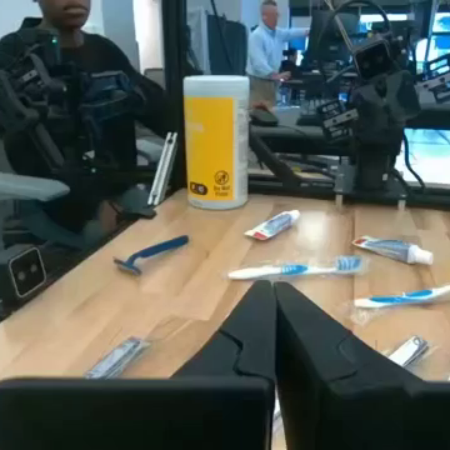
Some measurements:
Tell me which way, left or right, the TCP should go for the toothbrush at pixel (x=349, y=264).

Right.

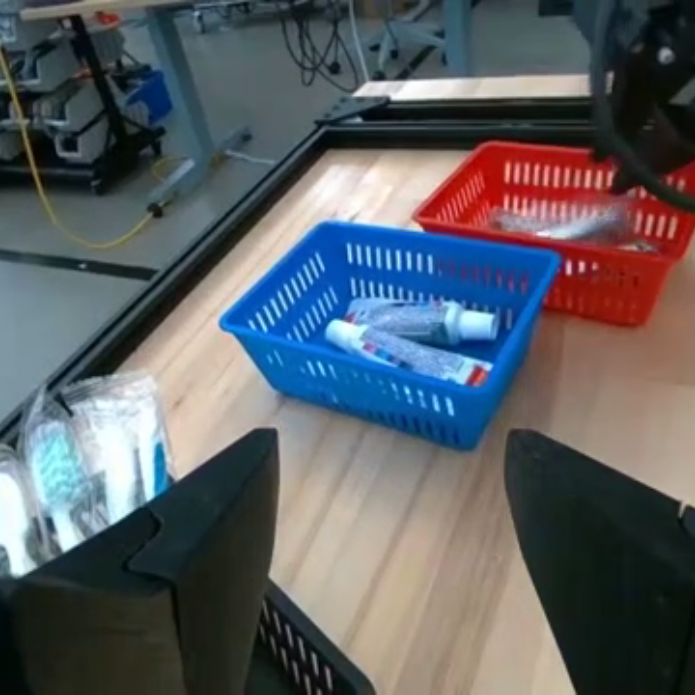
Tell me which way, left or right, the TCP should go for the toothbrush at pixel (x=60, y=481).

Left.

